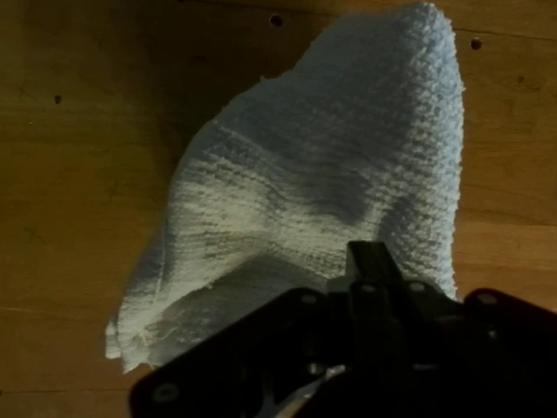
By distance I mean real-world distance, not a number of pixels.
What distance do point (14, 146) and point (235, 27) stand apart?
18.1 centimetres

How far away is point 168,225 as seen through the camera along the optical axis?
7.43 inches

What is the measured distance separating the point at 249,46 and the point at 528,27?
0.225 meters

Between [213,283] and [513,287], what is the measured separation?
0.297 m

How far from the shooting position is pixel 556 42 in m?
0.342

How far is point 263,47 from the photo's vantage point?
31.9 centimetres

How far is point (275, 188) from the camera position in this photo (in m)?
0.196

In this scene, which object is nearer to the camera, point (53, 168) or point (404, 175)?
point (404, 175)

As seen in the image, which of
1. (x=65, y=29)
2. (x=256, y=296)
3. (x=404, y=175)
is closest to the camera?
(x=404, y=175)

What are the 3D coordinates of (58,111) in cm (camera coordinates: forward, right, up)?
(31.1, -15.8, 7.0)

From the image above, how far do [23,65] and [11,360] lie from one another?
223 mm

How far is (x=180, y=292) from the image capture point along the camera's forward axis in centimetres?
19.4

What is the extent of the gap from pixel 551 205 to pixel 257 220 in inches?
11.70

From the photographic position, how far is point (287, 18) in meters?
0.318

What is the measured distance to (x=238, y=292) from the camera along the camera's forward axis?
0.204 metres

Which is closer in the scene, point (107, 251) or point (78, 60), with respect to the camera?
point (78, 60)

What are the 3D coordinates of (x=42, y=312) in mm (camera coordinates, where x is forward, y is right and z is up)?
(333, -182, -80)

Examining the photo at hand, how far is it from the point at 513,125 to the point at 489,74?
0.158 feet

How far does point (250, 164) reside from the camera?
7.61 inches

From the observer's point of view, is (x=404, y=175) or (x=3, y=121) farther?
(x=3, y=121)

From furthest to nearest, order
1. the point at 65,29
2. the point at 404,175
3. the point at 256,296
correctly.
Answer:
the point at 65,29 > the point at 256,296 > the point at 404,175

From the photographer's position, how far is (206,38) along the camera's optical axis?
0.314 metres

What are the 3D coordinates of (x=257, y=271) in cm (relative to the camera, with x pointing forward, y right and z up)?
(20.8, -1.0, -3.1)
